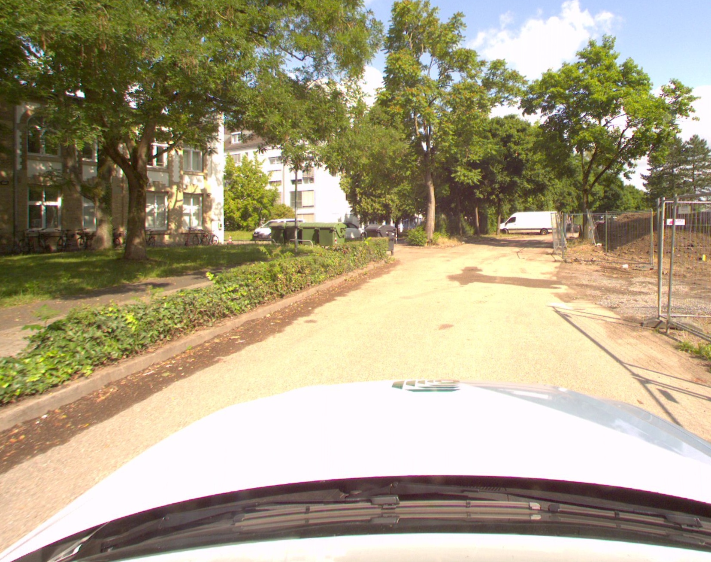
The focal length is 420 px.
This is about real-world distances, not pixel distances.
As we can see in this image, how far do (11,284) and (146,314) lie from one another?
7.21 meters

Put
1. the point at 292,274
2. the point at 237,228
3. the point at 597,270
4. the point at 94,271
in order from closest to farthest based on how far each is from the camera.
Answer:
the point at 292,274, the point at 94,271, the point at 597,270, the point at 237,228

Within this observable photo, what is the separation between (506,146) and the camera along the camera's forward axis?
32.0 metres

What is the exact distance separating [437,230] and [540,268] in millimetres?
13146

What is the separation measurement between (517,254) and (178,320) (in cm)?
1871

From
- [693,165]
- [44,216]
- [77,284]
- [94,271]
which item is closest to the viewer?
[77,284]

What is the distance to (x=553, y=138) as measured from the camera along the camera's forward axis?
22.5m

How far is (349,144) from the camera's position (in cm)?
1047

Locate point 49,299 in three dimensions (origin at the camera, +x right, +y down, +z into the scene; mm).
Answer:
(-5518, 266, 8786)

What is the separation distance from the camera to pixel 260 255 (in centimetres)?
1824

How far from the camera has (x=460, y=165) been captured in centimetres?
2336

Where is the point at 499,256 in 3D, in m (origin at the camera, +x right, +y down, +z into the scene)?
(7.35, -1.20, 20.30)

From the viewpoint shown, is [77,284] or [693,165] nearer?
[77,284]

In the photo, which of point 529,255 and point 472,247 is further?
point 472,247

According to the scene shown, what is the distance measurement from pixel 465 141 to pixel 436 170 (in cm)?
390

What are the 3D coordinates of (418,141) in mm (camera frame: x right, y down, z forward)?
(3764, -8117, 23542)

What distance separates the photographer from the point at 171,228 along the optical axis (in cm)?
2723

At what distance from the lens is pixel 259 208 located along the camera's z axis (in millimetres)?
44604

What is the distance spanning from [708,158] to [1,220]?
87.3m

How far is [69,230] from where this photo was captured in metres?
23.7

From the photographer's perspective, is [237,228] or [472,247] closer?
[472,247]

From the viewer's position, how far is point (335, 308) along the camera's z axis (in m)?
8.02

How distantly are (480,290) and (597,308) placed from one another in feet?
9.49
